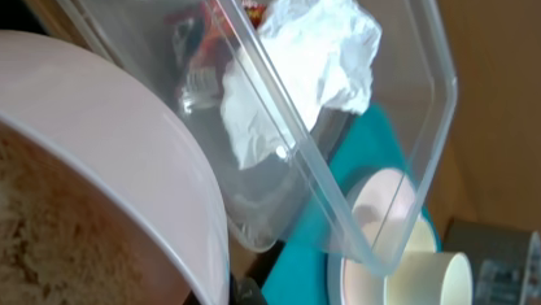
(1) Report the depth value at the point at column 164, row 42. [inches] Just the number.
Solution: 9.5
(2) Which is at a greater distance from the camera, the point at column 487, row 280 or the point at column 43, row 112?
Solution: point at column 487, row 280
(3) How far from the camera would you say the point at column 116, row 127 is? [inches] Just the number.
Solution: 3.1
(4) How far away from the viewer does the point at column 55, row 131 sit? [inches] Just the number.
Solution: 2.6
(5) which is nearer, the point at column 337, row 257 or the point at column 488, row 114
Solution: point at column 337, row 257
